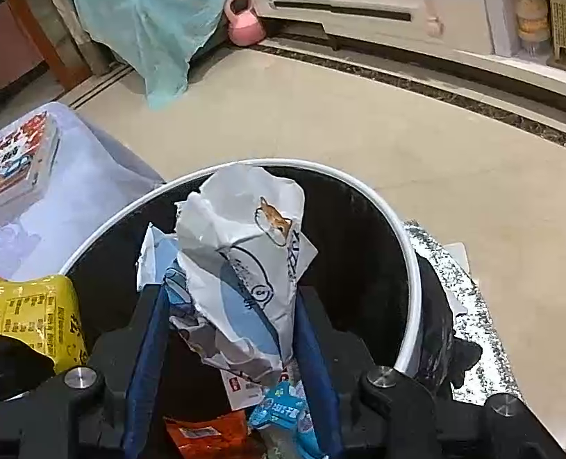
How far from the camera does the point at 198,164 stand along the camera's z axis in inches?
50.51

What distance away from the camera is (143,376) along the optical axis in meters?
0.084

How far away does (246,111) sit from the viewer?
4.602ft

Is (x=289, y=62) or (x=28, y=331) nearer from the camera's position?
(x=28, y=331)

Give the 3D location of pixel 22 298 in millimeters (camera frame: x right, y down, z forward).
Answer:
(-96, 28, 138)

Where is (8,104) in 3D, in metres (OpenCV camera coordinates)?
(-2.202, -0.986, 2.834)

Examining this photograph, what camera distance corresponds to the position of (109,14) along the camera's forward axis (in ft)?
5.619

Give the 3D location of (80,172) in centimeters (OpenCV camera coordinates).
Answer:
(-20.1, -5.4, 38.9)

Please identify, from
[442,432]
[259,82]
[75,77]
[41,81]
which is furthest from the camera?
[41,81]

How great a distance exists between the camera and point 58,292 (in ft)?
0.473

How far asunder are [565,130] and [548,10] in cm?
28.1

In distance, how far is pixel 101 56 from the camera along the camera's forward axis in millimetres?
2269

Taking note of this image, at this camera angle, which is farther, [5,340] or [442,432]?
[5,340]

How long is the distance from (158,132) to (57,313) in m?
1.493

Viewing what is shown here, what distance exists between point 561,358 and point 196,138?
123.2 centimetres

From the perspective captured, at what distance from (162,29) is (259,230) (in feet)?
5.650

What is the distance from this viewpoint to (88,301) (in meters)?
0.237

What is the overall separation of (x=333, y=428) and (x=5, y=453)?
0.062m

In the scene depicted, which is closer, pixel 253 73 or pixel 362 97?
pixel 362 97

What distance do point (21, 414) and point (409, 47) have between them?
128.4cm

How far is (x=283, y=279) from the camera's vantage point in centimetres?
11.7

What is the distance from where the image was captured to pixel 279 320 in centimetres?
11.6

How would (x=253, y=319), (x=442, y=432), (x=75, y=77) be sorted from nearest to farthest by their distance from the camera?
(x=442, y=432)
(x=253, y=319)
(x=75, y=77)
